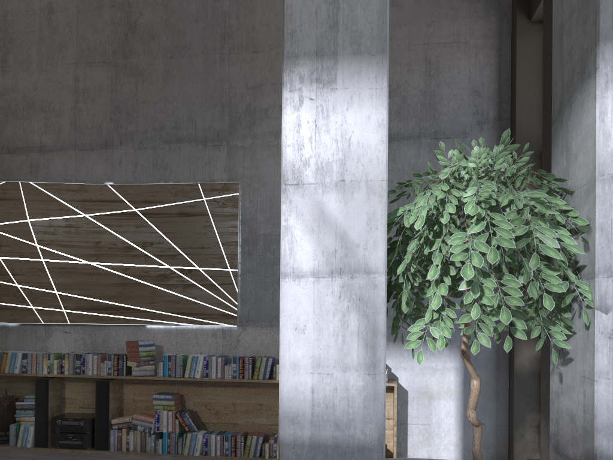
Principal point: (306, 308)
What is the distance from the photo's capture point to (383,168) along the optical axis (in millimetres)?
1976

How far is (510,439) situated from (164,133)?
4755 mm

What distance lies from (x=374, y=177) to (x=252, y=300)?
3.65 meters

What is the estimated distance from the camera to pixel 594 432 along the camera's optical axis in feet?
6.16

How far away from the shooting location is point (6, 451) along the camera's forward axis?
17.9ft

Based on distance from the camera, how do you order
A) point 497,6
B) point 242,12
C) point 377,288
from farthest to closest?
point 242,12, point 497,6, point 377,288

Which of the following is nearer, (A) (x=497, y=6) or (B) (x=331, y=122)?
(B) (x=331, y=122)

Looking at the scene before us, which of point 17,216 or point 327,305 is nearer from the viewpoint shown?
point 327,305

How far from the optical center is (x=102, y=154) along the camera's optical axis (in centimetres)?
575

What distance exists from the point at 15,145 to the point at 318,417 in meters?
5.58

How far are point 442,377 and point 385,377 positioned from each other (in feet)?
11.4

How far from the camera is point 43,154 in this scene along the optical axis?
5841 millimetres

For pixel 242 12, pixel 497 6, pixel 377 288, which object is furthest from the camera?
pixel 242 12

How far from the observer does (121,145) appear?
5.72m

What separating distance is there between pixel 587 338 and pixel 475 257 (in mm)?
560

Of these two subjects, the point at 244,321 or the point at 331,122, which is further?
the point at 244,321

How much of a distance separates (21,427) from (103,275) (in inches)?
71.6

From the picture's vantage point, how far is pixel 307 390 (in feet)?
6.58

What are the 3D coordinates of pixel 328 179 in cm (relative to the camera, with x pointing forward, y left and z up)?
(200, -9, 49)

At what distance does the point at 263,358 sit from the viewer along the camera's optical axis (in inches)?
206

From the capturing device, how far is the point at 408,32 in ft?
17.5

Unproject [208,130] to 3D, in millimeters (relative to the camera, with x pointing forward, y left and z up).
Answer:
(5596, 1050, 1906)

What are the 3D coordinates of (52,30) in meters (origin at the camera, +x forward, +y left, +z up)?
(5.84, 2.82, 3.10)
